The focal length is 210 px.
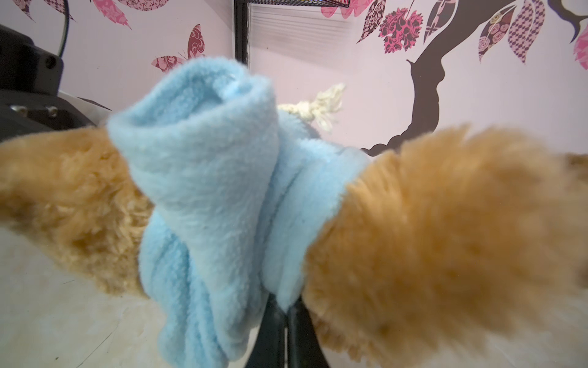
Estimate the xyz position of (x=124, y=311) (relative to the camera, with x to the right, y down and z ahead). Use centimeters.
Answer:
(-17.8, 14.2, 22.8)

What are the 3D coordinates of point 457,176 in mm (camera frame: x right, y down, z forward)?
(46, 0, 55)

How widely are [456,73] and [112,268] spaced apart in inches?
22.72

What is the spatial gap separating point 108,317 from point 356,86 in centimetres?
60.8

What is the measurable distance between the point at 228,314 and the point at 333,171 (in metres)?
0.059

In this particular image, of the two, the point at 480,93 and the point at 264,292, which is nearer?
the point at 264,292

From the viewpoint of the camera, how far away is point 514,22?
34.9 cm

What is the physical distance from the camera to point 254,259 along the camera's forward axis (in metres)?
0.075

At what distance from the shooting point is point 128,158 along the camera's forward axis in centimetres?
4.9

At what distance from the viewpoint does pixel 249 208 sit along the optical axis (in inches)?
2.49

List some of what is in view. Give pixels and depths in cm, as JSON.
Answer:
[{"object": "bear", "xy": [446, 223], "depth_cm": 5.4}, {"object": "shirt", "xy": [207, 191], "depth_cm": 5.2}]

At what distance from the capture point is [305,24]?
1.866ft

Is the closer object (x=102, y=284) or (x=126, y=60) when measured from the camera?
(x=102, y=284)

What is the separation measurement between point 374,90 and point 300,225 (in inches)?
21.24

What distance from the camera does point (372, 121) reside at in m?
0.538

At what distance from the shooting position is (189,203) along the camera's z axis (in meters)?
0.052

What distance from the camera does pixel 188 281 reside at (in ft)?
0.257

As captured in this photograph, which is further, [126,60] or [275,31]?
[275,31]
